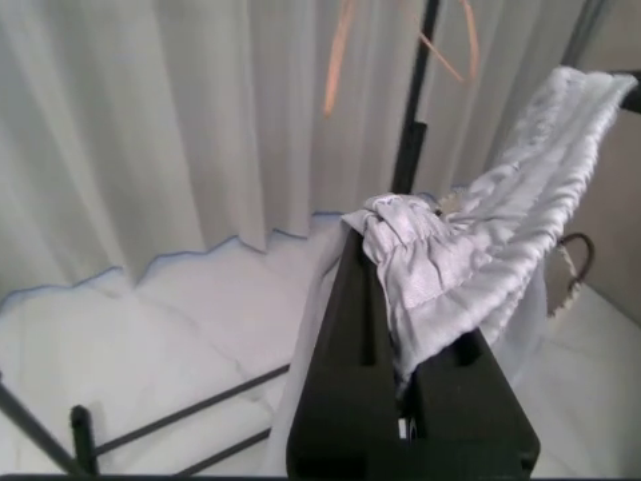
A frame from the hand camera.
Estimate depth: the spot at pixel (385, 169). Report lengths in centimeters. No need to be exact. 165
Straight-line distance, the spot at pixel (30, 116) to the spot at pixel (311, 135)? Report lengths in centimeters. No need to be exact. 72
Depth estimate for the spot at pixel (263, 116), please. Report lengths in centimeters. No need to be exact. 126
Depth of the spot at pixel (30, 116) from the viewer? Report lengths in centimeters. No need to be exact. 106
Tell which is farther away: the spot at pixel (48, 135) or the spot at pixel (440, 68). spot at pixel (440, 68)
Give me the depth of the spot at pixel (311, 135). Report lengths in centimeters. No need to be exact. 134
